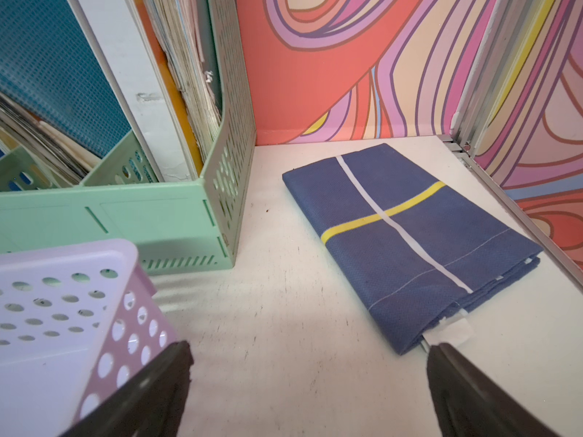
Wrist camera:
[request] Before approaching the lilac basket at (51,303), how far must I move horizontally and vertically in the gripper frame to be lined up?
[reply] The alignment correction needed for the lilac basket at (51,303) in gripper coordinates is 17.1 cm left and 2.8 cm down.
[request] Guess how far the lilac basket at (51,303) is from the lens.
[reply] The lilac basket at (51,303) sits about 15.7 cm away.
